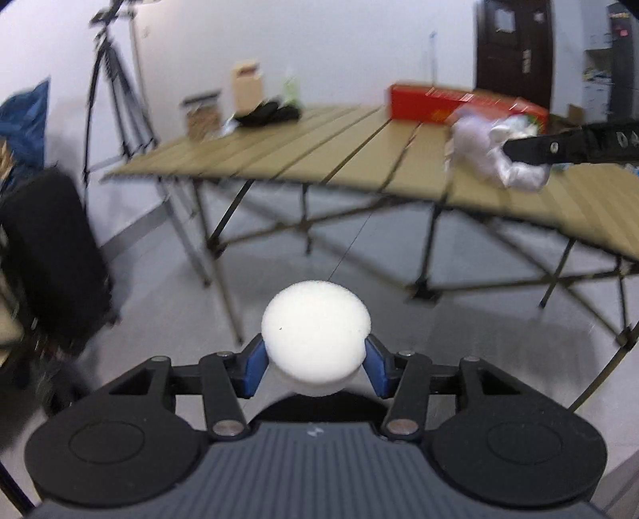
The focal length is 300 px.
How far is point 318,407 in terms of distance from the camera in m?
0.354

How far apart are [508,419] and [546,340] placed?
0.856m

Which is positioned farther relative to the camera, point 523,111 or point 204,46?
point 204,46

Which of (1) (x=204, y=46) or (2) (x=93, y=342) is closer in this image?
(2) (x=93, y=342)

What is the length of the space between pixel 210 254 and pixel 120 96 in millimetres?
708

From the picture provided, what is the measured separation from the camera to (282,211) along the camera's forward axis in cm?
129.5

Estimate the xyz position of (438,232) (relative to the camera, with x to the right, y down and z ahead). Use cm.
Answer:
(48.0, -13.6, 108.2)

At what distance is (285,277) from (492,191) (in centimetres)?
74.6

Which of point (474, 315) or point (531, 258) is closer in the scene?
point (531, 258)

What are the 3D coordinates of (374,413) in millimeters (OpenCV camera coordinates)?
(73, 178, 329)

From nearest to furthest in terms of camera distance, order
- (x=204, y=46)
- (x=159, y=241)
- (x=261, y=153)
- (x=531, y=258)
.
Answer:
(x=531, y=258) → (x=261, y=153) → (x=159, y=241) → (x=204, y=46)

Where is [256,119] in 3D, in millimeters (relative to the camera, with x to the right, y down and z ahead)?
(-112, -285, 521)

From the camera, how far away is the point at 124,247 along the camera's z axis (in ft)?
3.895

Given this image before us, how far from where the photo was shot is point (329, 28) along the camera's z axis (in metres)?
1.386

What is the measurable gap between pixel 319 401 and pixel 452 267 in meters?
0.739

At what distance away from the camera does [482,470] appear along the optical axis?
0.040 metres

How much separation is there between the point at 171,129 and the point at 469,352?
3.005 m

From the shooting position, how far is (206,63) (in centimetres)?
187.0

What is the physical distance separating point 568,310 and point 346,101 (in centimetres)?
165.8

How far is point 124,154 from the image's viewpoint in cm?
83.2

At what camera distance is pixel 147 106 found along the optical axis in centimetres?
242.5

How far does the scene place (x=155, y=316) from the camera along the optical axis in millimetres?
841

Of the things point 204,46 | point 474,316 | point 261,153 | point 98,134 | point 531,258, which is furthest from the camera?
point 204,46
